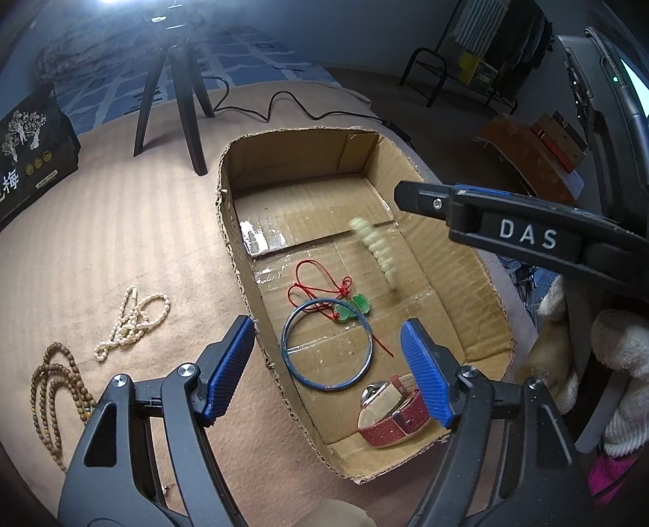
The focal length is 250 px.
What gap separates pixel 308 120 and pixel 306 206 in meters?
0.192

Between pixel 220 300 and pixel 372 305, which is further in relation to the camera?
pixel 372 305

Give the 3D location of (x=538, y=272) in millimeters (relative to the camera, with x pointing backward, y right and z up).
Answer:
(-808, 943, -73)

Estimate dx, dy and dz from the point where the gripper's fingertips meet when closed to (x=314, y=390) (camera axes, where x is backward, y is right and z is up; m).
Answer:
(-0.033, -0.008, -0.063)

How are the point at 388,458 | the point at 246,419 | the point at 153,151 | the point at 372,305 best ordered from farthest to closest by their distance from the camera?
the point at 153,151 > the point at 372,305 > the point at 246,419 > the point at 388,458

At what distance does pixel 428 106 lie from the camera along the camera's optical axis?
4.533 feet

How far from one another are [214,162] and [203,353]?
24.9 cm

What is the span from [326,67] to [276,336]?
1.839 m

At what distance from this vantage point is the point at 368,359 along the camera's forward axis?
180 mm

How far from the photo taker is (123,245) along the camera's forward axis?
0.185 meters

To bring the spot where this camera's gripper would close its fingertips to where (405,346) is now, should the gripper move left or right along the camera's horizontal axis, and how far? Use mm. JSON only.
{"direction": "right", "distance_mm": 38}

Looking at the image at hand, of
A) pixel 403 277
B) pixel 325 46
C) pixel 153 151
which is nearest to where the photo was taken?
pixel 403 277

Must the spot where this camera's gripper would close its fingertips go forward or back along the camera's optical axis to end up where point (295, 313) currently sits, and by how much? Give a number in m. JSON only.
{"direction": "forward", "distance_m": 0.059}

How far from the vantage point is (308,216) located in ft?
0.771

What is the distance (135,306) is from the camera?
16.2 cm

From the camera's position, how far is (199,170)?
0.250 meters

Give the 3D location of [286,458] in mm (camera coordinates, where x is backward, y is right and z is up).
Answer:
(-136, -28, -147)

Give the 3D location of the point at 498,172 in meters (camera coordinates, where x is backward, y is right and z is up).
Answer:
(-1.159, 1.026, 0.493)

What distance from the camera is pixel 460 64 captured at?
1.277 meters

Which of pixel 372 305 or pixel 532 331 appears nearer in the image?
pixel 372 305

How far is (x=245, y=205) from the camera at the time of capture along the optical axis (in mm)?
226

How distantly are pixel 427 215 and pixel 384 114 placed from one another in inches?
50.37

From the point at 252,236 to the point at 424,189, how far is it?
0.484 feet

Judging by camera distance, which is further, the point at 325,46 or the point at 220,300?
the point at 325,46

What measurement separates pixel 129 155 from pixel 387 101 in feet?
4.670

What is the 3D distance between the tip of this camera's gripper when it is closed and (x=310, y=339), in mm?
60

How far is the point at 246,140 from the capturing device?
0.193 meters
